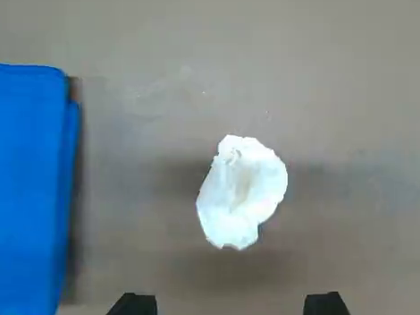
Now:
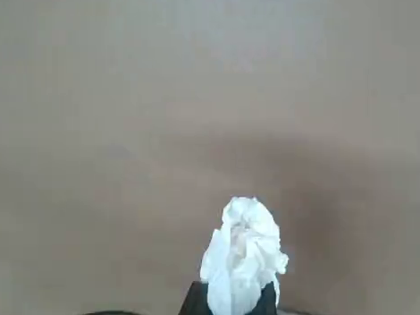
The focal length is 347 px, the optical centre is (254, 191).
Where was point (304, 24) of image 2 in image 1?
out of view
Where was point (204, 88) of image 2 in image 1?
[398, 307]
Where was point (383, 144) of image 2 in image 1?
out of view
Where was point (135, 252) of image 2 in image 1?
out of view
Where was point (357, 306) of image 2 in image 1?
out of view
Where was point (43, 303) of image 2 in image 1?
out of view
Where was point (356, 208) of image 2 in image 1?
out of view
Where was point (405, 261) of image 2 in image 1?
out of view
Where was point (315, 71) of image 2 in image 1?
out of view
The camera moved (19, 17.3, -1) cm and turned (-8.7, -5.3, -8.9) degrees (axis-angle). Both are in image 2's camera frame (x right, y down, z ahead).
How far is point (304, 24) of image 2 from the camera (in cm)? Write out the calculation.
Match in image 1: out of view, so can't triangulate
Depth by eye ≈ 29.9 cm
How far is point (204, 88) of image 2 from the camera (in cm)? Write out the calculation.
Match in image 1: (398, 307)
Lens distortion: small
Corrected for the turn = (398, 307) rotated by (8.7, 5.3, 8.9) degrees = (414, 277)
Shift in x = 414 − 204 = 210 px
Pixels from centre = 414 − 254 = 160 px
Depth = (focal length × move right − pixels from centre × move ahead) / shift = (347 × 19 − 160 × (-1)) / 210 = (6593 − (-160)) / 210 = 6753 / 210 = 32.2 cm
